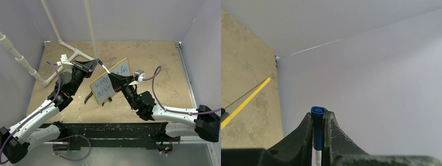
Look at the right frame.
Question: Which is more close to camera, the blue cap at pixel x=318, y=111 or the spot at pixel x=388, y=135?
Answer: Pretty sure it's the blue cap at pixel x=318, y=111.

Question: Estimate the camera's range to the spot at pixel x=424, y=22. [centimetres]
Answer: The camera is 85.2 cm from the spot at pixel x=424, y=22.

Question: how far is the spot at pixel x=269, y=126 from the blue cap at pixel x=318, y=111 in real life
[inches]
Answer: It comes to 24.7 in.

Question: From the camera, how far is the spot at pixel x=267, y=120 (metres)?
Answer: I'd say 0.704 m.

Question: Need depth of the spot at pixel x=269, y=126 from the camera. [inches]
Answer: Approximately 27.8 in.

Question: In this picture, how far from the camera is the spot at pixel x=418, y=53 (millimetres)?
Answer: It's roughly 814 mm from the lens.

